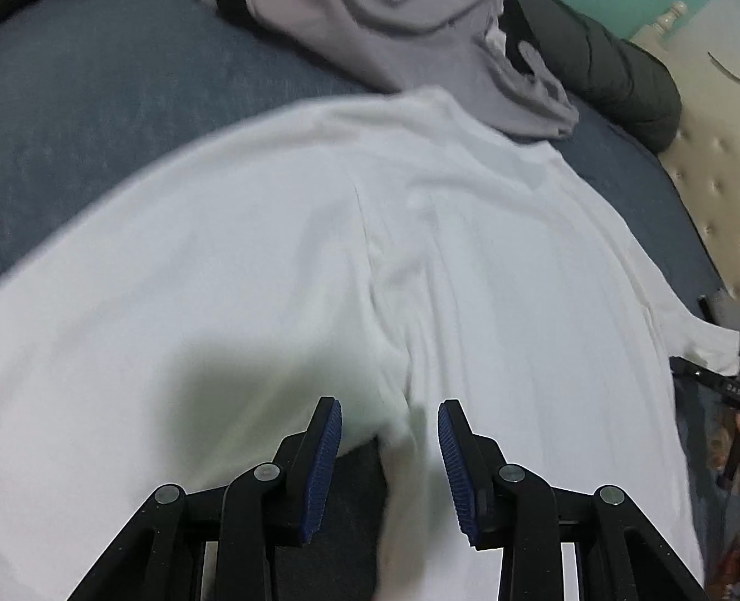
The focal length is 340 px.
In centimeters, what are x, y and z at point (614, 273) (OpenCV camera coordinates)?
(26.3, -3.3, 30.3)

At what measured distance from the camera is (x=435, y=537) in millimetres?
128

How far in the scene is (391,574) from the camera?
0.12 metres

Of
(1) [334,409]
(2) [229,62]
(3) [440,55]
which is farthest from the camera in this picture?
(3) [440,55]

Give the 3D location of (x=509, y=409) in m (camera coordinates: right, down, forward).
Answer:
(0.076, 0.059, 0.170)

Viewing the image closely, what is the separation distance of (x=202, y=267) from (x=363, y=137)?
0.418 feet

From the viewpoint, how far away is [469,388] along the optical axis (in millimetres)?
164

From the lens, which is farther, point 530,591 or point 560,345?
point 560,345

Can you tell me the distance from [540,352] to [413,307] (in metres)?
0.10

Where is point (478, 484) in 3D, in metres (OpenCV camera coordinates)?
(0.025, 0.043, 0.070)

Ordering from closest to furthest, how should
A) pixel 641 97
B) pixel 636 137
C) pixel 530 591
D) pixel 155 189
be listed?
1. pixel 530 591
2. pixel 155 189
3. pixel 641 97
4. pixel 636 137

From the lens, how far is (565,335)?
0.22 m

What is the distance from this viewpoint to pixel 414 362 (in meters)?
0.16

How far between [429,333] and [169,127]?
7.38 inches

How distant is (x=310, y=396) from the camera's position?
0.13 metres

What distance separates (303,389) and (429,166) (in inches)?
6.37

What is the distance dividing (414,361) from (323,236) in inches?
2.86

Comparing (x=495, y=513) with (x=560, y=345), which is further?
(x=560, y=345)

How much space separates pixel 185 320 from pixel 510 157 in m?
0.30

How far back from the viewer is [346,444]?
0.431 ft

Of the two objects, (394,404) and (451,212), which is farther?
(451,212)

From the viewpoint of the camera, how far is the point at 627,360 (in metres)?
0.25

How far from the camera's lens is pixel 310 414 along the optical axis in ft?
0.42
